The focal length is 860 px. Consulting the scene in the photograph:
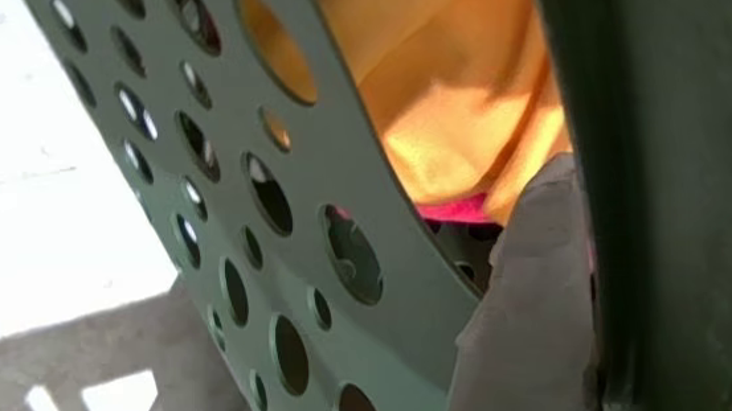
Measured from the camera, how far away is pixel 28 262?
62.2 cm

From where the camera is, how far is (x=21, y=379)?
2.160ft

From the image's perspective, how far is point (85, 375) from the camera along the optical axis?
663 millimetres

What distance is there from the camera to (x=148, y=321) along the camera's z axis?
653 mm

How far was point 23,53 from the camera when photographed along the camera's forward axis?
568mm

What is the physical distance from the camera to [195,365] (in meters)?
0.671

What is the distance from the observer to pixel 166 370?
66.9 centimetres

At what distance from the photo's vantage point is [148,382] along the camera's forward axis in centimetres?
67.1
